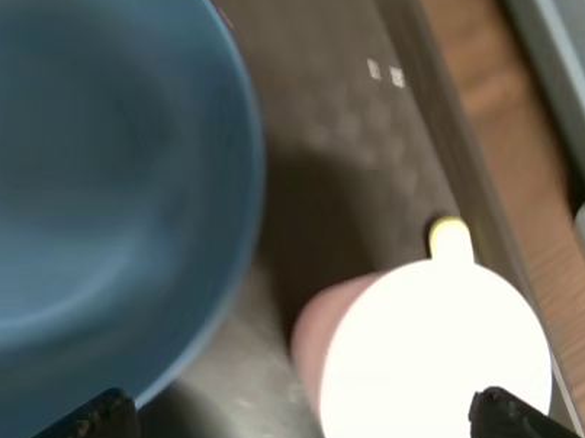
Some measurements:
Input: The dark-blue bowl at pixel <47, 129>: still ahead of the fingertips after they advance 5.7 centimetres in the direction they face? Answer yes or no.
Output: Yes
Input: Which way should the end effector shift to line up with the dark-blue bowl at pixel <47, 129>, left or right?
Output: left
